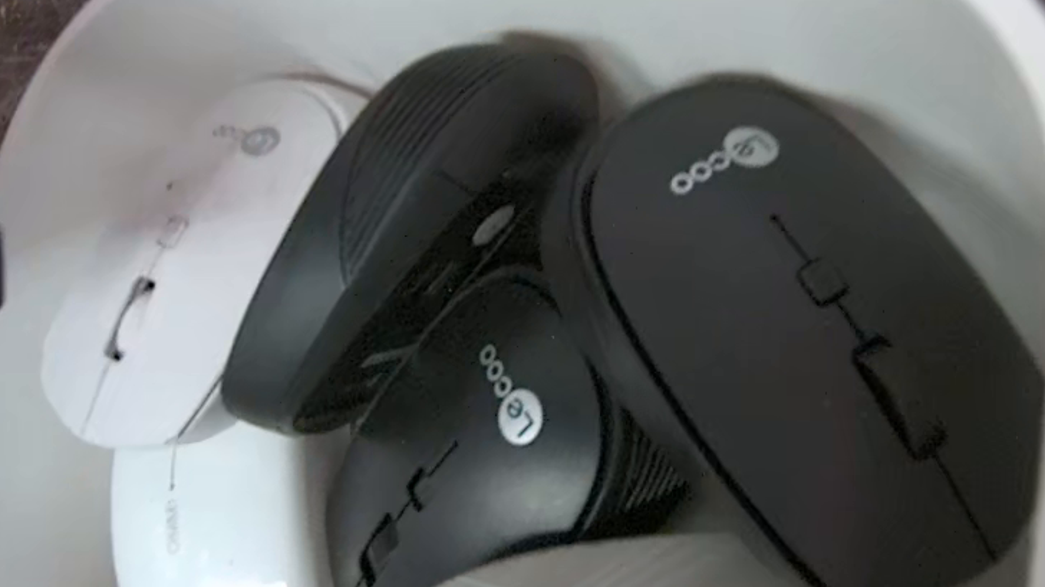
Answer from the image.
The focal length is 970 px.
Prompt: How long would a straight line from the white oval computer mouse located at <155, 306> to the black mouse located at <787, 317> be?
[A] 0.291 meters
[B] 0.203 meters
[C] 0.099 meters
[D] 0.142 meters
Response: [D] 0.142 meters

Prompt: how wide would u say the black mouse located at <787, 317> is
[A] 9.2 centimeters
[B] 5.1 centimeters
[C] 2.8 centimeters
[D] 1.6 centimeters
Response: [B] 5.1 centimeters

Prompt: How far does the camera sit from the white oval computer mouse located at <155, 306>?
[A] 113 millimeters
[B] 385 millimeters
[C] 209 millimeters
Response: [C] 209 millimeters

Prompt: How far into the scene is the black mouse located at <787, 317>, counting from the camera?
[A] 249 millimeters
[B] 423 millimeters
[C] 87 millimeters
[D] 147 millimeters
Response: [D] 147 millimeters

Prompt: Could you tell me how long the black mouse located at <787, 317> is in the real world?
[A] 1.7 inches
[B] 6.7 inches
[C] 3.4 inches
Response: [C] 3.4 inches

